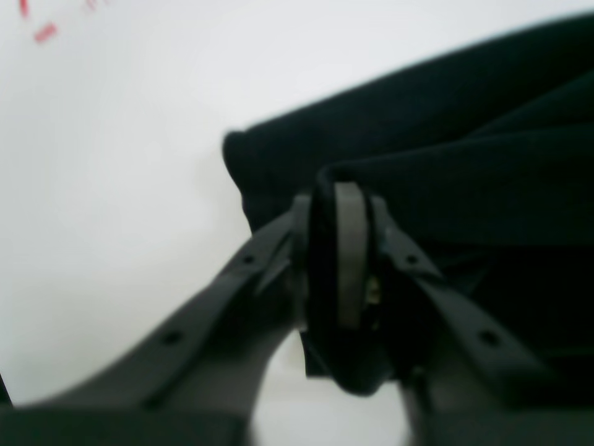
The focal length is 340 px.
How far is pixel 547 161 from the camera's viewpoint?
11.4 cm

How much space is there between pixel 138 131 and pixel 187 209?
5.7 cm

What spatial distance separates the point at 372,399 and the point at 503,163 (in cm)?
12.4

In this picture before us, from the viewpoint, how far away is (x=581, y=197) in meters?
0.111

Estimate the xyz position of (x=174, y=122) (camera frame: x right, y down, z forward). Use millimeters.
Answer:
(-68, -57, 199)

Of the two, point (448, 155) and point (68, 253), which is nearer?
point (448, 155)

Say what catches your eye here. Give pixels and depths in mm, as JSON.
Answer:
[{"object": "black shirt", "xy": [521, 186], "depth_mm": 119}]

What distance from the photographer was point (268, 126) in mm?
163

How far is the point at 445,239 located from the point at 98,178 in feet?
0.701

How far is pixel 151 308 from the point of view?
0.222m

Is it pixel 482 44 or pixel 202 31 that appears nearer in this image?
pixel 482 44

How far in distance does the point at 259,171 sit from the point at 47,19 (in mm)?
193

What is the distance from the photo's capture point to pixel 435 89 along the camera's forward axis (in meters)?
0.133

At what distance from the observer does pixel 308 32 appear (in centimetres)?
16.0

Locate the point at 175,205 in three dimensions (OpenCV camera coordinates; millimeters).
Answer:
(-69, -10, 205)

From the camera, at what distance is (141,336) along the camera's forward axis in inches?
9.01

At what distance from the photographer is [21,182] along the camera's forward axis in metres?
0.267

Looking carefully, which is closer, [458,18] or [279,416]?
[458,18]
